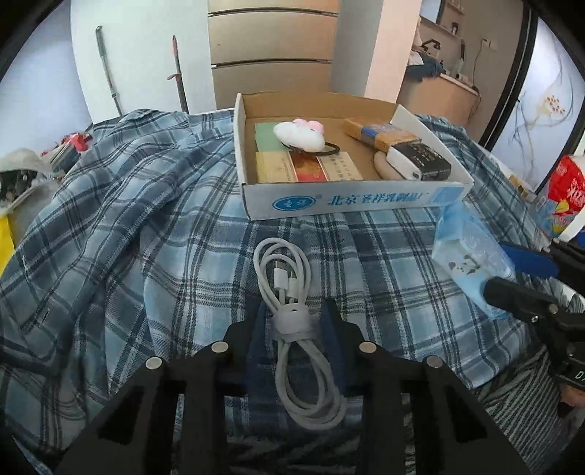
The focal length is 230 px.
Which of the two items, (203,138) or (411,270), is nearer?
(411,270)

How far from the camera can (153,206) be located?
151mm

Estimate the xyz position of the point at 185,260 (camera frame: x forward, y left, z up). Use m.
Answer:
(0.149, 0.077, -0.010)

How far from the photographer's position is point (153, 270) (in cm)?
12.9

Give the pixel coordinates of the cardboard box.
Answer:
(351, 203)

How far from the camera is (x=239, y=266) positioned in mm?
149

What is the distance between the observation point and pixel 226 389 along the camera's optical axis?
0.209 feet

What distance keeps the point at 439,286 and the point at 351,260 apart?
8.1 centimetres

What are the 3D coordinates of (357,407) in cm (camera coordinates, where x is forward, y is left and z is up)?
(9.5, -3.5, -8.7)

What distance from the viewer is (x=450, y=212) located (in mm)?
100

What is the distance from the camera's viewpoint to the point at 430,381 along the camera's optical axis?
5.4 cm

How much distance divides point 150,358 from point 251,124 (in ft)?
0.893

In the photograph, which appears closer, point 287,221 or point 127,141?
point 287,221

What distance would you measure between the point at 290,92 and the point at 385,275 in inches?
9.75

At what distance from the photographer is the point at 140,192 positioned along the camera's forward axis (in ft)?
0.517

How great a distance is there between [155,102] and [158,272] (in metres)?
1.519

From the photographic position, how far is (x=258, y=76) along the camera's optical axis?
2.420 ft

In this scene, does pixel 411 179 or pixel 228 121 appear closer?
pixel 411 179

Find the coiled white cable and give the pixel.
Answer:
(293,322)
